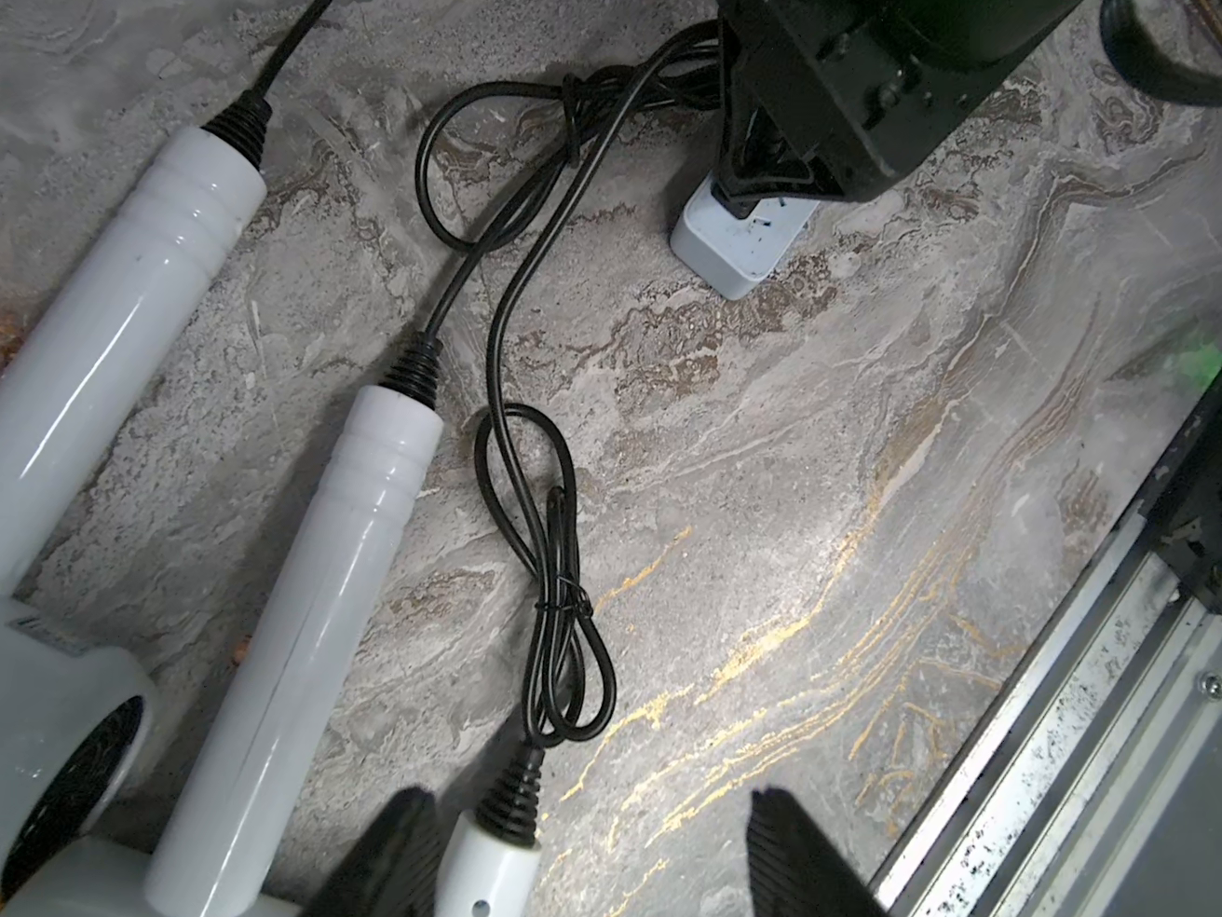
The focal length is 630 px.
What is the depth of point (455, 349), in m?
0.260
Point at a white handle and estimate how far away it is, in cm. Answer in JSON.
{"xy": [229, 820], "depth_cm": 19.4}
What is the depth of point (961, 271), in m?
0.302
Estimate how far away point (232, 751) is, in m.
0.198
